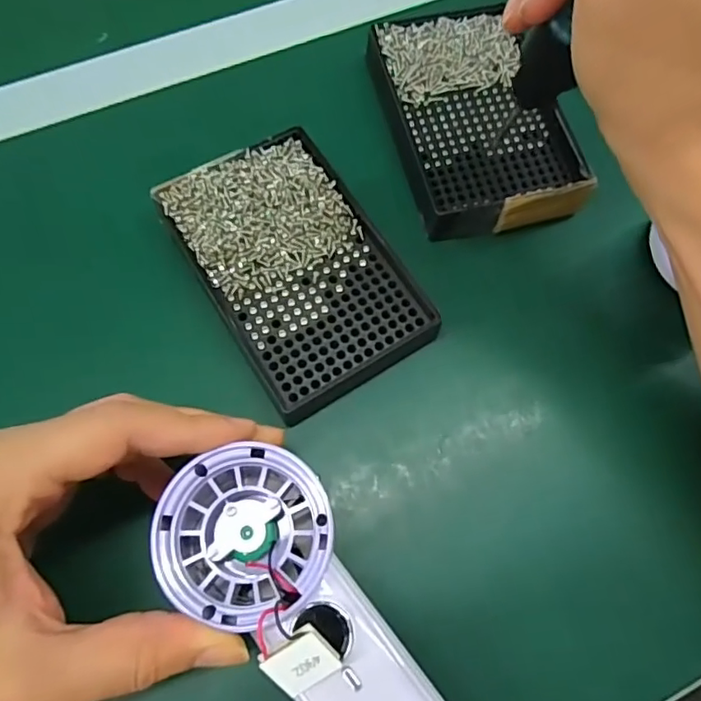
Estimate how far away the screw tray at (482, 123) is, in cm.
31.5
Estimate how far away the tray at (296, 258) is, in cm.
27.9
